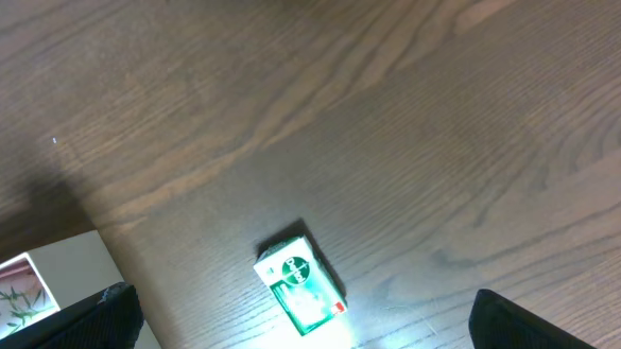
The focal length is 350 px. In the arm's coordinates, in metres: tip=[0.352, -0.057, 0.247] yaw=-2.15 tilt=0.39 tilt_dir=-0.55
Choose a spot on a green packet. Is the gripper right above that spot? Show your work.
Green packet: at (290, 269)
Where the gripper would land: (304, 214)
Gap right in the picture ≈ -0.013 m
Gap up in the picture ≈ -0.049 m
Picture right, in the arm's axes = (cos(yaw), sin(yaw)) = (cos(-2.15), sin(-2.15)) = (-0.547, -0.837)
Picture up, in the arm's axes = (-sin(yaw), cos(yaw)) = (0.837, -0.547)
Move = gap right × picture right + gap up × picture up = -0.013 × (-0.547, -0.837) + (-0.049) × (0.837, -0.547) = (-0.034, 0.038) m
Goal = tip + move = (0.352, -0.057) + (-0.034, 0.038) = (0.318, -0.019) m
Distance to move = √((-0.034)² + 0.038²) = 0.051 m
Lined up (within 0.02 m)? 0.051 ≥ 0.02, so no
